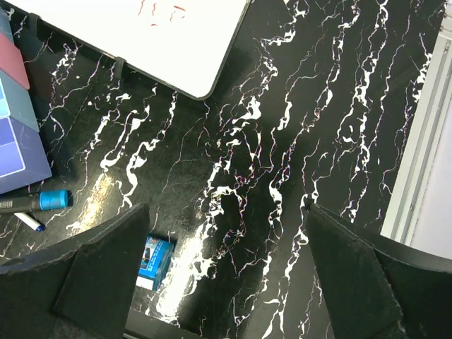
Question: To be placed on the outer light-blue bin at pixel <24, 164>, does the whiteboard at pixel <176, 40> have to go down or up in the frame?
Answer: down

Question: Which side should the gripper move toward to increase its distance from the outer light-blue bin at pixel <24, 164>?
Answer: right

Question: Which horizontal direction, as seen in the wrist camera image, should the whiteboard at pixel <176, 40> be moved so it's aligned with the gripper?
Answer: right

Question: Is 0.2 meters forward too far, in the sense that the gripper's fingertips would go past the whiteboard at pixel <176, 40>? Return a boolean.
Answer: false

